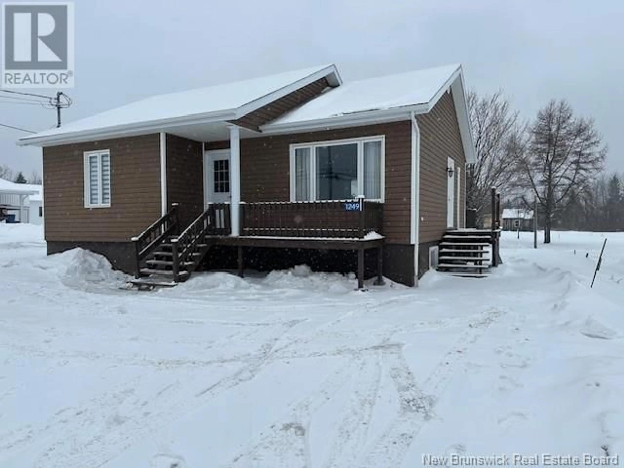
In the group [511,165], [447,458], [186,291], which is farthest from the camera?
[511,165]

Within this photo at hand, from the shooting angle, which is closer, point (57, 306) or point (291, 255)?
point (57, 306)

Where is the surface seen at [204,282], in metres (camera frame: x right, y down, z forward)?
(-2.26, 1.03, 9.68)

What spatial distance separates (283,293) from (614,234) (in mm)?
35699

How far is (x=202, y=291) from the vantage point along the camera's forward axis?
9102mm

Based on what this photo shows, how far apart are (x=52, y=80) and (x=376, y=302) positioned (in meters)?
15.9

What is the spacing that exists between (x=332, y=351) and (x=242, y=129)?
7.07m

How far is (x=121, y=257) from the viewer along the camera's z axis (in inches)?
481

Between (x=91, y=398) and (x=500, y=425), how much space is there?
10.1ft

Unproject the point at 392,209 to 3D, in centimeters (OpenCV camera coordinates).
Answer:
(176, -53, 1009)

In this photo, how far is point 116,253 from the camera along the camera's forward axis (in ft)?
40.4

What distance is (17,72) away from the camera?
695 inches

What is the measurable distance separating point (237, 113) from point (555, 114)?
27961 millimetres

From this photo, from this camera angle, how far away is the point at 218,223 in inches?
436

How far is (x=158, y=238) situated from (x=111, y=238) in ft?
7.43

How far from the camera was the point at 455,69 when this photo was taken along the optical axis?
12.3m

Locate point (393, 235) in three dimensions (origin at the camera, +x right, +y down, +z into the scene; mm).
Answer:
(1784, 41, 10062)

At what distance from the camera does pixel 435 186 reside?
11906 millimetres

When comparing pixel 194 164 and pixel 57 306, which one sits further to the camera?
pixel 194 164

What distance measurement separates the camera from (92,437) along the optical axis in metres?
3.06

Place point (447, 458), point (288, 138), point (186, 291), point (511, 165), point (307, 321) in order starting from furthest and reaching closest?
point (511, 165) > point (288, 138) > point (186, 291) > point (307, 321) > point (447, 458)

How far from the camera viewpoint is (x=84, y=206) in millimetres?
12727

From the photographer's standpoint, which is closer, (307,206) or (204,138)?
(307,206)
